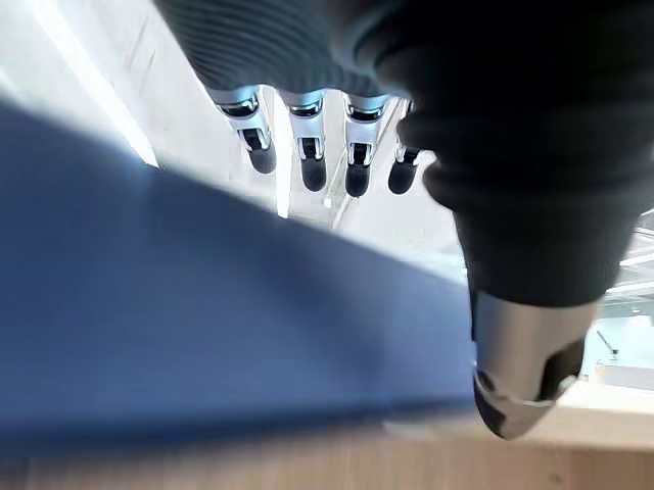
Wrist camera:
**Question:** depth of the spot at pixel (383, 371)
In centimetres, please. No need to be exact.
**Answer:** ~15 centimetres.

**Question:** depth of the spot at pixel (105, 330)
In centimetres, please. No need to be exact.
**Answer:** ~10 centimetres.

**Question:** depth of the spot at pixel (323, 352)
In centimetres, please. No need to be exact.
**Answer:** ~14 centimetres.

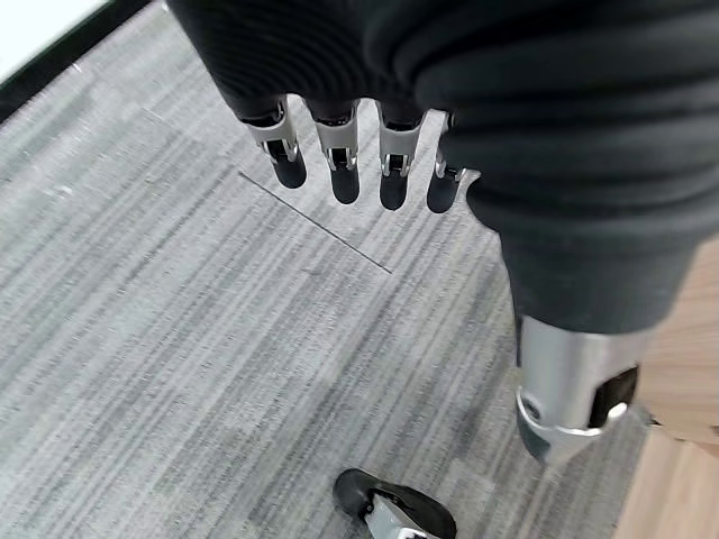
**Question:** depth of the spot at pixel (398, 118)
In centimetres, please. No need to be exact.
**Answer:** ~13 centimetres.

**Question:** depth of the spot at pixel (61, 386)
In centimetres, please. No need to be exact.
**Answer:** ~46 centimetres.

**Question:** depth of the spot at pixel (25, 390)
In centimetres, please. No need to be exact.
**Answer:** ~45 centimetres.

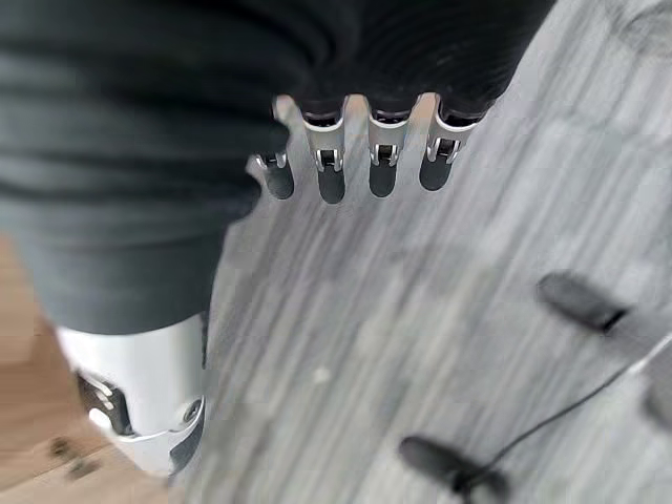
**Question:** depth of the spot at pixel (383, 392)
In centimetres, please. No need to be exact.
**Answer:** ~60 centimetres.

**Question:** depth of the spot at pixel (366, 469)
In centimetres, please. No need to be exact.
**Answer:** ~61 centimetres.

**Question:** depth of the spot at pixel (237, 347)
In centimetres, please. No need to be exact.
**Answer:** ~70 centimetres.

